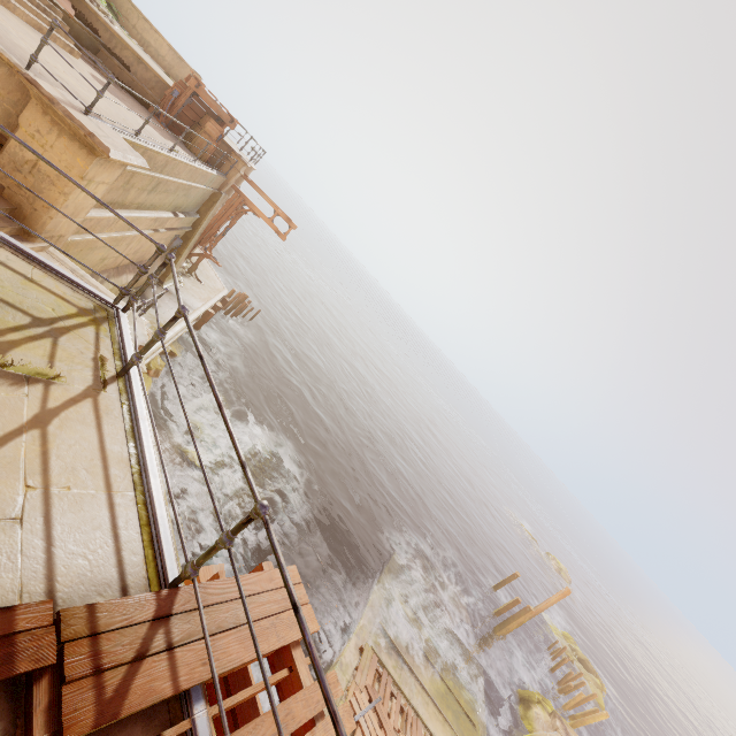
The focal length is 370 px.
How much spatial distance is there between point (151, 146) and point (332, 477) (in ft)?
61.3

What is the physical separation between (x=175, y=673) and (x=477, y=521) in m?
45.0

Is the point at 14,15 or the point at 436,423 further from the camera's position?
the point at 436,423

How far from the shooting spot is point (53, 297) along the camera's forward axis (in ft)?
12.6

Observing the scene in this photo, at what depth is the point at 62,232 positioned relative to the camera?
7609 millimetres

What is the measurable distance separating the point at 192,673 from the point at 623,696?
5473cm

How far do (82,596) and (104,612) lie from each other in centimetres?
21

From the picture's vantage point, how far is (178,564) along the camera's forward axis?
111 inches

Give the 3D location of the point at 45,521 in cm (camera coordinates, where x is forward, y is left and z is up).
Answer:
(236, 207, -98)

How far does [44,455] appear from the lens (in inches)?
104

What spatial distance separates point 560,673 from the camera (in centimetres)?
2803

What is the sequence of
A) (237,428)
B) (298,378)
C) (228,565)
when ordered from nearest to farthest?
(228,565) → (237,428) → (298,378)

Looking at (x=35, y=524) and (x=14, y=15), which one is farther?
(x=14, y=15)

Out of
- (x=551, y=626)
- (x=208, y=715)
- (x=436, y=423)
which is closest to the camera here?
(x=208, y=715)

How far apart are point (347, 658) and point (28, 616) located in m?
13.2

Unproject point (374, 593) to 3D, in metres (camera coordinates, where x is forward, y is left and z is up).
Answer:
(16.03, -0.28, -9.84)

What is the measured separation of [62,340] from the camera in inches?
138

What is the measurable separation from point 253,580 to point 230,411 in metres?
16.7

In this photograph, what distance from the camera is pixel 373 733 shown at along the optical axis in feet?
33.2

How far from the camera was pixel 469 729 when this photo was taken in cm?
1468

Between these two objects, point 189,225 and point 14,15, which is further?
point 189,225

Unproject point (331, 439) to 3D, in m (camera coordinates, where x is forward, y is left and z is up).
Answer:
(26.84, 2.64, -5.24)

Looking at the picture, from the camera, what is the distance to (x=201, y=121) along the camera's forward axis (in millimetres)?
14680
